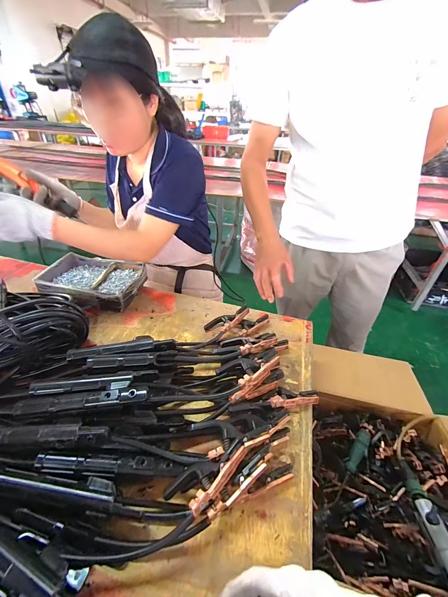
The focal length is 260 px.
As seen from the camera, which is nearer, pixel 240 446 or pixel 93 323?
pixel 240 446

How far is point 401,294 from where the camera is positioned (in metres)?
2.181

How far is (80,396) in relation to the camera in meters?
0.398

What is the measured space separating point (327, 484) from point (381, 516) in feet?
0.352

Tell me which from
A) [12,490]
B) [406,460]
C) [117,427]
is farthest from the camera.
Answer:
[406,460]

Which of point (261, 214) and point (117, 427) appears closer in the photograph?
point (117, 427)

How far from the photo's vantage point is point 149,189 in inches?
26.76

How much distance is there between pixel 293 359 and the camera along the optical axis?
585 millimetres

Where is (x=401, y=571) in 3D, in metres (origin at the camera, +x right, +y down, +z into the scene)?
(0.307, 0.472, 0.479)

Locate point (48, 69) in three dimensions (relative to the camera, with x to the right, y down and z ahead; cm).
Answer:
(-30.0, -39.3, 42.3)

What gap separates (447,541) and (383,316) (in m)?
1.647

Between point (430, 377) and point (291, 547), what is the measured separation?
5.367ft

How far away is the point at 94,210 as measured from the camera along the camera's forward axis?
79.5 cm

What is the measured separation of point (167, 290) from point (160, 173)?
0.341 metres

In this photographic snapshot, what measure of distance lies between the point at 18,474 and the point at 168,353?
24.9 centimetres

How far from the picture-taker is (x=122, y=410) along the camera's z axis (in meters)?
0.410

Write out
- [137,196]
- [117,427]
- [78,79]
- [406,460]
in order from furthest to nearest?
1. [137,196]
2. [406,460]
3. [78,79]
4. [117,427]

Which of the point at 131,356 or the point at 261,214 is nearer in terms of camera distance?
the point at 131,356

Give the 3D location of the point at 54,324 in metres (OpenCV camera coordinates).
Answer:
(-0.327, 0.048, 0.494)

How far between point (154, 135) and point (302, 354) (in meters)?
0.651

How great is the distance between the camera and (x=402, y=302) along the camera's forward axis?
200.4 cm

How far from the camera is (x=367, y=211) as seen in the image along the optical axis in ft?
2.532

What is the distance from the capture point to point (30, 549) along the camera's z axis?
265mm
